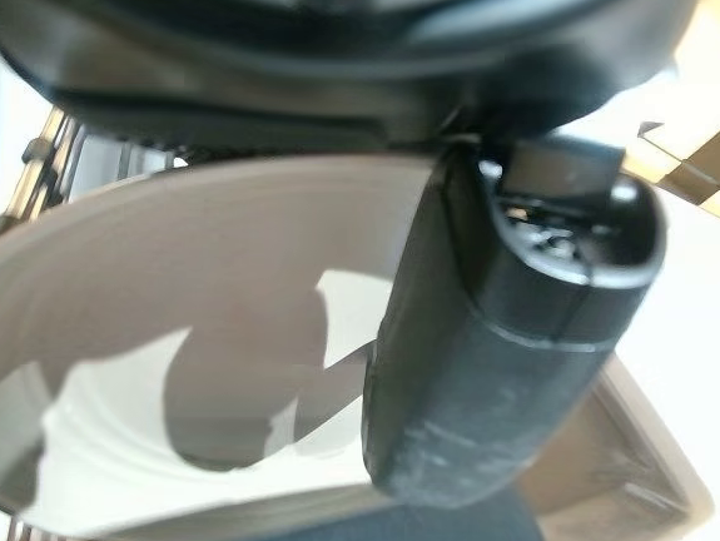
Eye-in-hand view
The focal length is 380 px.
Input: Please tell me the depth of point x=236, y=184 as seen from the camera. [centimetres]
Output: 7.7 cm
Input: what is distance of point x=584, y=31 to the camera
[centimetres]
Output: 4.7 cm
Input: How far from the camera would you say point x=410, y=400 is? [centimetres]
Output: 7.1 cm
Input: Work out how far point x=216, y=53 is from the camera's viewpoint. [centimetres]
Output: 4.7 cm
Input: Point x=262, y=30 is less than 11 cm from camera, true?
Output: yes
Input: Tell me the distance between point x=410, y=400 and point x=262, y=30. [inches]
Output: 2.5 in
